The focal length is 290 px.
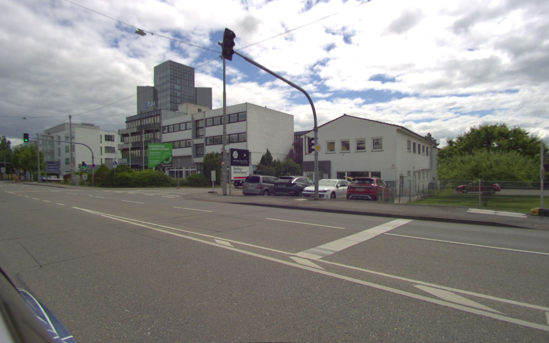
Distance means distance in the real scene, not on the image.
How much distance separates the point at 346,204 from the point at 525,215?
613 cm

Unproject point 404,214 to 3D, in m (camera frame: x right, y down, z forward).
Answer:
(4.82, 1.52, 10.26)

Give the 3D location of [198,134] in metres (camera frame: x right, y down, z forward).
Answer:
(-14.76, -7.21, 58.67)

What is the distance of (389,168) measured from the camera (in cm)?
2877

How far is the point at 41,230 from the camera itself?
7.83 metres

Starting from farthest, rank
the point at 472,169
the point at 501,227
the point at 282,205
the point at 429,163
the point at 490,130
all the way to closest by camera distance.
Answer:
the point at 429,163 → the point at 490,130 → the point at 472,169 → the point at 282,205 → the point at 501,227

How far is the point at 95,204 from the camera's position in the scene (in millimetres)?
15092

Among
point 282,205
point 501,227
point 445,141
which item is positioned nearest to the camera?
point 501,227

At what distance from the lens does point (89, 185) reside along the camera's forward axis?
38.6 metres

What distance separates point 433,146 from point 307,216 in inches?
1638

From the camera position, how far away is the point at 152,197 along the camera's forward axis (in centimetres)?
2032

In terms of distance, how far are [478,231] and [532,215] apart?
388 cm

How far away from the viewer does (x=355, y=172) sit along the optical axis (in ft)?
124

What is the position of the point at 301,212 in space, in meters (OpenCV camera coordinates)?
(1.29, 1.72, 11.92)

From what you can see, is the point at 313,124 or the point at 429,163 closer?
the point at 313,124

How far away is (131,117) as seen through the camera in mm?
72254

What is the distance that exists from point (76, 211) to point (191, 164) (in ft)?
157

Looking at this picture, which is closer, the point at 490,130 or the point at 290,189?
the point at 290,189

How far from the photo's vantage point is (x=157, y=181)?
34.2m

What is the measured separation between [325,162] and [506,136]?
647 inches

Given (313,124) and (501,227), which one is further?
(313,124)

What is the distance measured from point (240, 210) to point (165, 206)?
4140 mm

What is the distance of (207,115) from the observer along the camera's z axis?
179 ft
